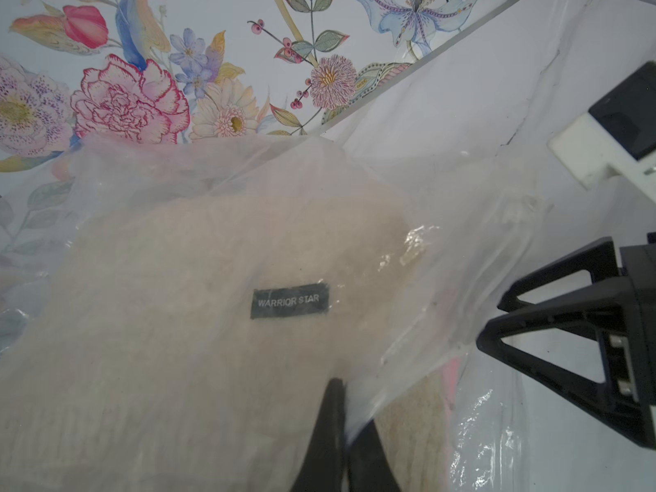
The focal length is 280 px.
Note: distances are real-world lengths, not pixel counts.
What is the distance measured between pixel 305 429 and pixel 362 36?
51.2 cm

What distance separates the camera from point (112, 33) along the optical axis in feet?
1.125

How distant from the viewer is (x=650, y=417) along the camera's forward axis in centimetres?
10.4

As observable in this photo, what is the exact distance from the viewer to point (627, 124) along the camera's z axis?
0.110 m

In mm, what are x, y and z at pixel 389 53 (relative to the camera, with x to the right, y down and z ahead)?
(110, -322, 477)

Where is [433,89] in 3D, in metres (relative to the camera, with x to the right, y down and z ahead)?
(0.168, -0.233, 0.422)

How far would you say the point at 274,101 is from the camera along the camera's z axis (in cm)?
46.3

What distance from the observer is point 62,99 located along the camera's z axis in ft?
1.219

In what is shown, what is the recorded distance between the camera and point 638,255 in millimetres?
132

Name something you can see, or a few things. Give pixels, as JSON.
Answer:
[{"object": "vacuum bag", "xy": [447, 204]}, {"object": "cream blanket", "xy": [171, 319]}]

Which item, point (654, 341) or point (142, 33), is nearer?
point (654, 341)

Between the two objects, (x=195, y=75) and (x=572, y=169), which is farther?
(x=195, y=75)

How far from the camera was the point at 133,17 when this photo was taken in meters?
0.340

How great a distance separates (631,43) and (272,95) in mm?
510

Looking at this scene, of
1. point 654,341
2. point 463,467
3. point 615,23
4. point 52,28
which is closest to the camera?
point 654,341

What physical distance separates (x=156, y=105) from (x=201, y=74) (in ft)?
0.255

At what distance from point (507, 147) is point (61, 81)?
56.2 cm

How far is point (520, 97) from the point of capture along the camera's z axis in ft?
1.177
